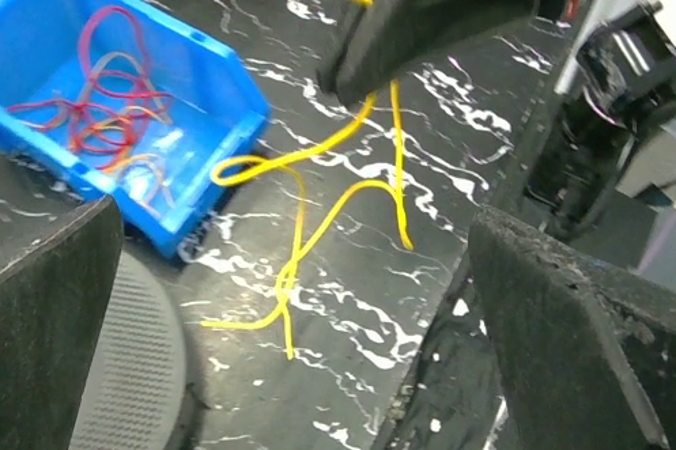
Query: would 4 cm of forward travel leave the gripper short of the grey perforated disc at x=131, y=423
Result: no
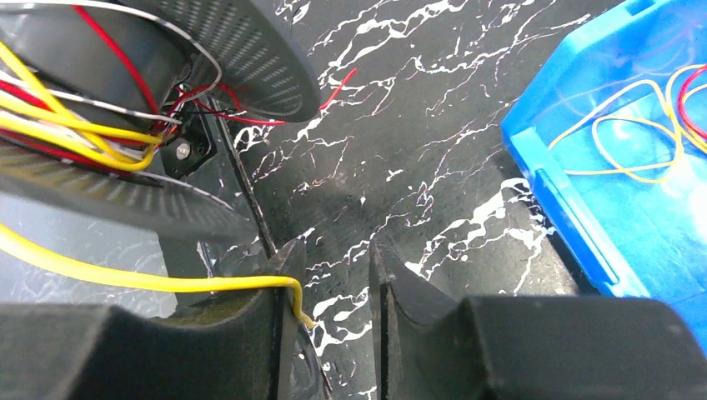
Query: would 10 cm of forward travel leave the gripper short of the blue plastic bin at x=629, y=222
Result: no
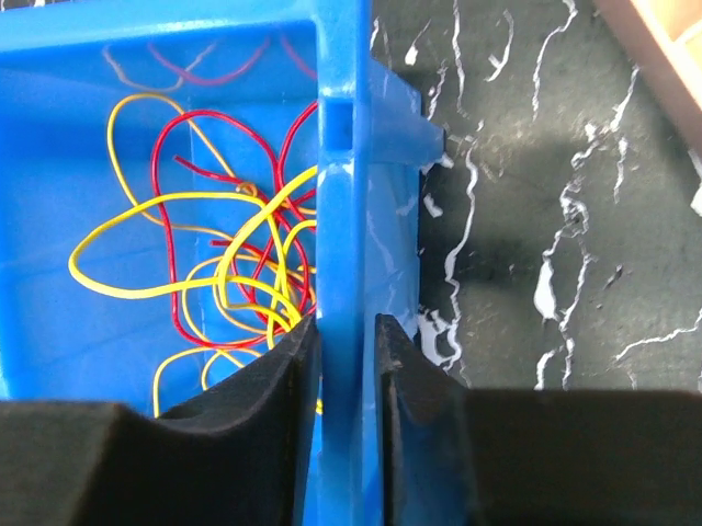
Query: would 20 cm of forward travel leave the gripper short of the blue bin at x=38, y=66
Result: no
